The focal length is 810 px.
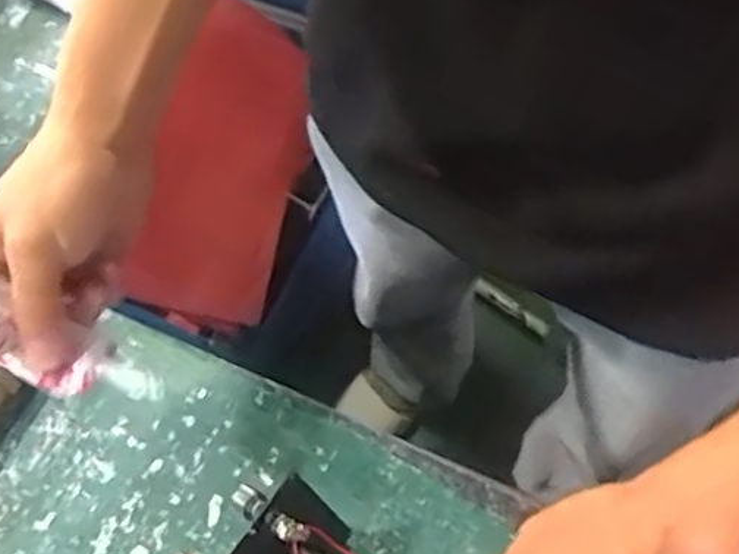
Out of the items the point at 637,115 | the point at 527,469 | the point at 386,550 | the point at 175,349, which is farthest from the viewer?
the point at 527,469

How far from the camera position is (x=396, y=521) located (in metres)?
0.510

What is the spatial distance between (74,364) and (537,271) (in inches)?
9.97

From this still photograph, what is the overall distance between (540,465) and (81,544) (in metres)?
0.698

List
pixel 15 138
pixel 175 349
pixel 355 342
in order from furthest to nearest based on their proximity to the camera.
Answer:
pixel 355 342 → pixel 15 138 → pixel 175 349

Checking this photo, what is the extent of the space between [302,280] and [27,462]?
692mm

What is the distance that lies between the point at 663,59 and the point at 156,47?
0.234m

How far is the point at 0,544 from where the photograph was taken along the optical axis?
1.681 ft

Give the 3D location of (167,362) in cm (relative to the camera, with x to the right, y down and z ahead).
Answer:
(-14.0, 6.0, 56.3)

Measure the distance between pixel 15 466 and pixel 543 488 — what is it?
738mm

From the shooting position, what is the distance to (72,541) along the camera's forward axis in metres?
0.507

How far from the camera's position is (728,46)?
1.121 ft

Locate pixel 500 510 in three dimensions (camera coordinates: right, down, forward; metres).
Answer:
(0.081, 0.145, 0.506)

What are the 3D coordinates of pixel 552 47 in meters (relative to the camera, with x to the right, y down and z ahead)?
(0.080, -0.100, 0.357)

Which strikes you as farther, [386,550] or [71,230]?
[386,550]

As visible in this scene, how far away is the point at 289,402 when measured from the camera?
0.547 m

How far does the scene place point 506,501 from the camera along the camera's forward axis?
0.508 m

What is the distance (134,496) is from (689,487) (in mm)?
337

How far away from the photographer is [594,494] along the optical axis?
398mm

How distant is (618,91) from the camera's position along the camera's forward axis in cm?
36.1

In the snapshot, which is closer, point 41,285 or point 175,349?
point 41,285

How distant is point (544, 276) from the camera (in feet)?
1.517
